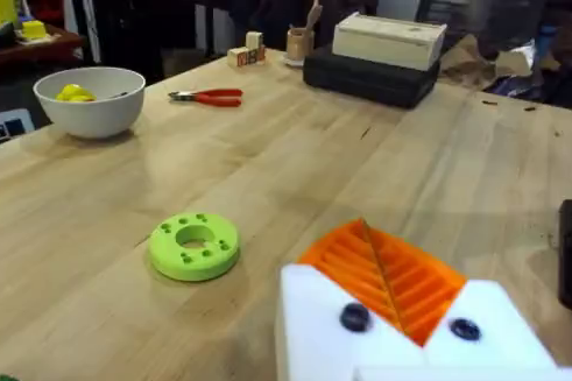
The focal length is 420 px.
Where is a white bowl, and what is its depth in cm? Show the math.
Position in the image: (91, 117)
Endpoints: (40, 103), (142, 103)
Size in pixels = 142 − 40 = 102 px
Physical size ≈ 13.3 cm
Depth = focal length × physical size / size in pixels = 420 × 13.3 / 102 = 54.8 cm
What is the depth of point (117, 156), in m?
0.587
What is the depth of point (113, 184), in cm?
52.8
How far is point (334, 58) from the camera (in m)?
0.818
